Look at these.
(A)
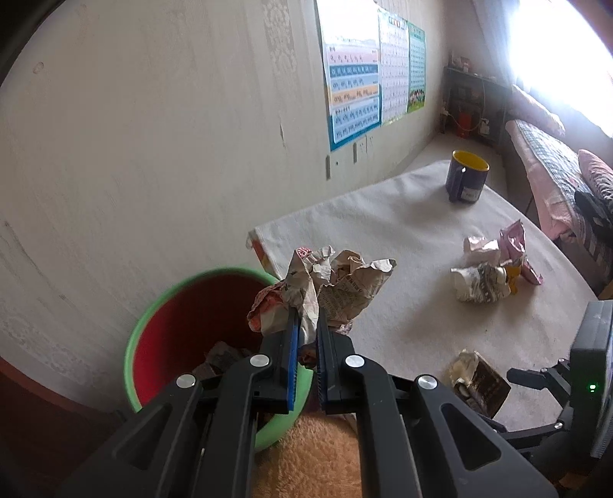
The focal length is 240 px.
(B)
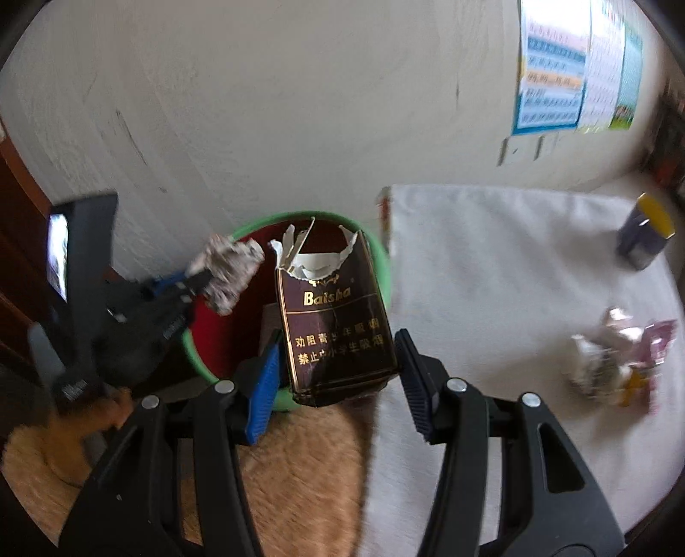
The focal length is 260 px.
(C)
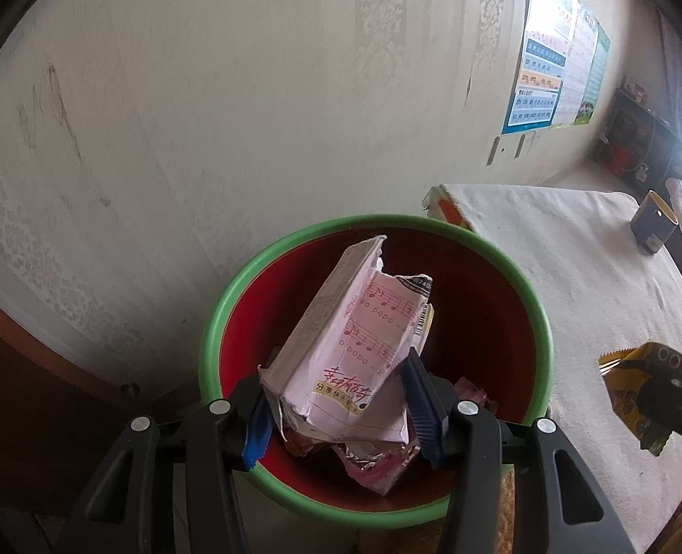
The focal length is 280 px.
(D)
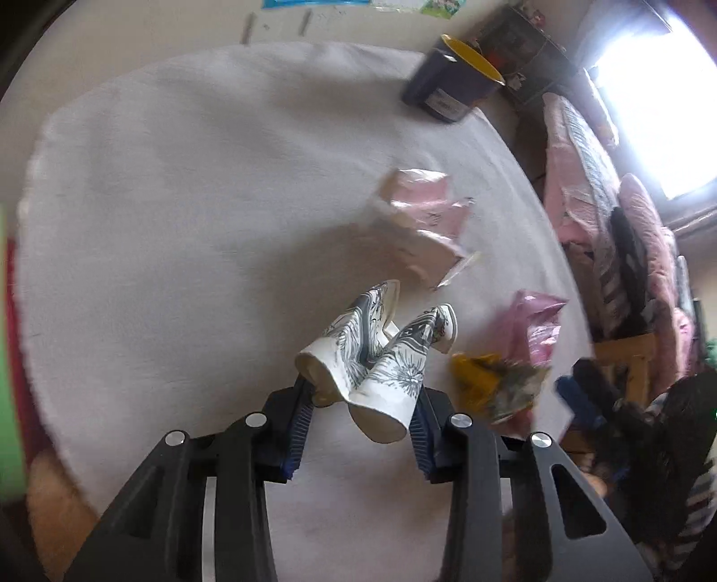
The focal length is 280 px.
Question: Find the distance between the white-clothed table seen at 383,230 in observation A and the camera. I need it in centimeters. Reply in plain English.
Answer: Its depth is about 36.3 cm.

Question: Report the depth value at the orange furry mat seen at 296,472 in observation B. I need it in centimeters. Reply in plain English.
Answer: Close to 15.7 cm.

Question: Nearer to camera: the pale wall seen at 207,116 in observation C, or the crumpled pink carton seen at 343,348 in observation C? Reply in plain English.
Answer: The crumpled pink carton, by the look of it.

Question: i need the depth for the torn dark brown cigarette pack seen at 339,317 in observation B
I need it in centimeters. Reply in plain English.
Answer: Roughly 13.0 cm from the viewpoint.

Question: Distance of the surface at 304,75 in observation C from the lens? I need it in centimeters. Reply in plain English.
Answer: It's roughly 25.9 cm from the lens.

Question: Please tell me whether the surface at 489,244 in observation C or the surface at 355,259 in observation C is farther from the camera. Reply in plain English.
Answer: The surface at 489,244 in observation C is the farther one.

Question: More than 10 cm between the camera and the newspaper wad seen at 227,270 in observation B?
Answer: yes

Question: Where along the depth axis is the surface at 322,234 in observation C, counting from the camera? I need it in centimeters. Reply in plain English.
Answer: About 24.3 cm from the camera.

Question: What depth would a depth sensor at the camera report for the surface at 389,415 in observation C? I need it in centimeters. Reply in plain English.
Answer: 9.3 cm from the camera.

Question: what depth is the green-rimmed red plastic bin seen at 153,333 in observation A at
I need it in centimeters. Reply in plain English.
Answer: Its depth is about 27.2 cm.

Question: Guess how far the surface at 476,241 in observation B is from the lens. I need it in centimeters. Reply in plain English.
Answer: Somewhere near 28.6 cm.

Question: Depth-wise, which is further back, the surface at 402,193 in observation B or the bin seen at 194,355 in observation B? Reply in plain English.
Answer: The surface at 402,193 in observation B, by depth.

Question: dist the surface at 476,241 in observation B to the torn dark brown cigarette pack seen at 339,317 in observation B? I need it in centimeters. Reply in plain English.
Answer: ~23.3 cm

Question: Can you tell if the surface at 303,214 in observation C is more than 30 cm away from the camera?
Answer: yes

